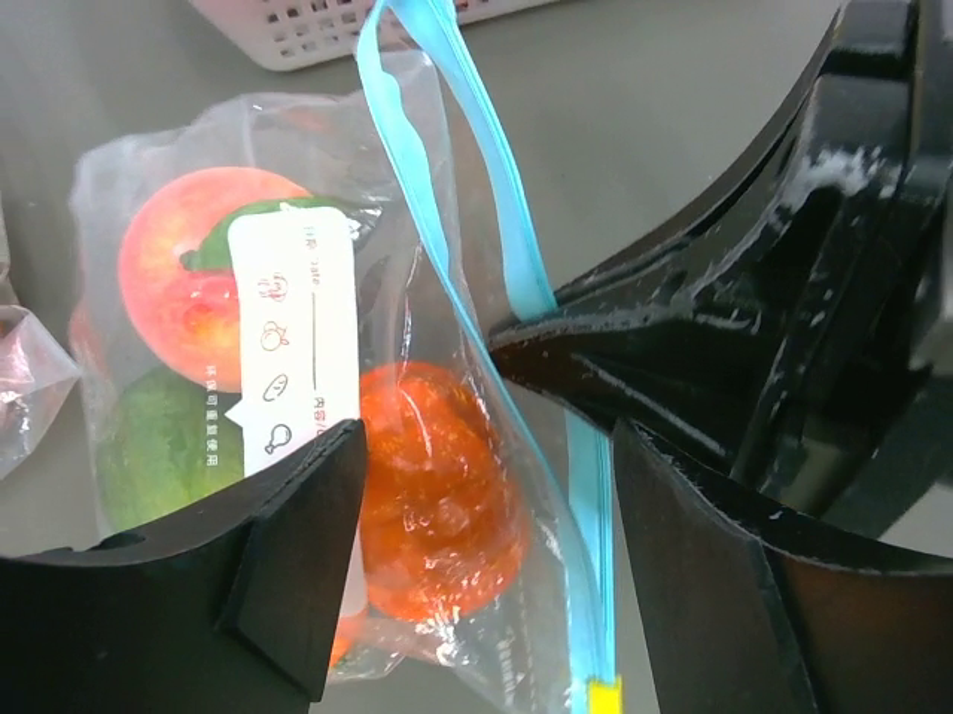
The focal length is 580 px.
How far is the fingertip position from the teal zip strip at (584, 653) (cm)?
11.4 centimeters

